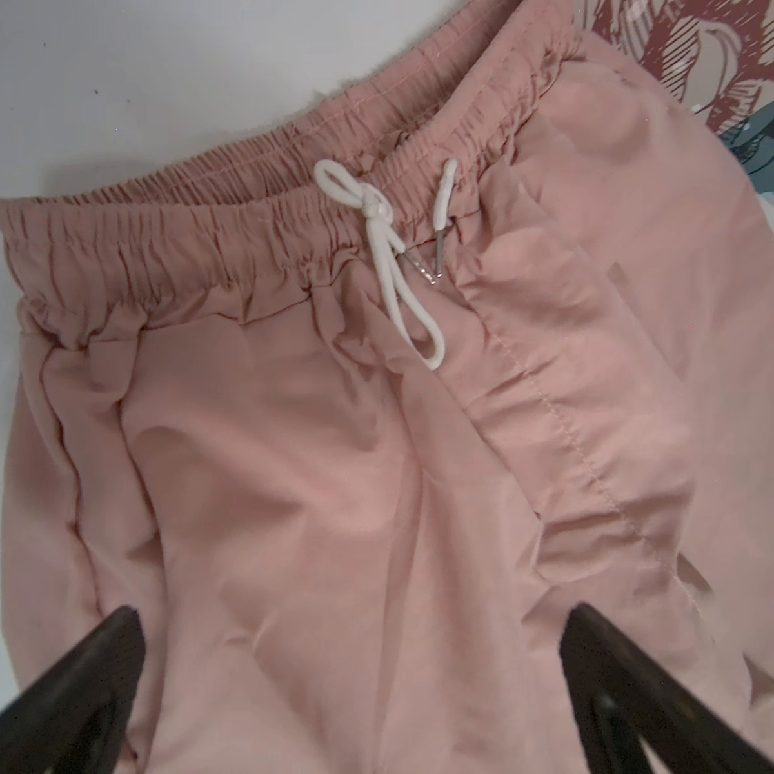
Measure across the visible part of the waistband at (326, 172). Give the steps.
True size ≈ 27.0 cm
Endpoints: (24, 299), (555, 76)
Apparent size = sqrt((555 - 24)^2 + (299 - 76)^2) = 576 px
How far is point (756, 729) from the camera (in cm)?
28.5
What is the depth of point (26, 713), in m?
0.066
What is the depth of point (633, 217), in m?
0.263
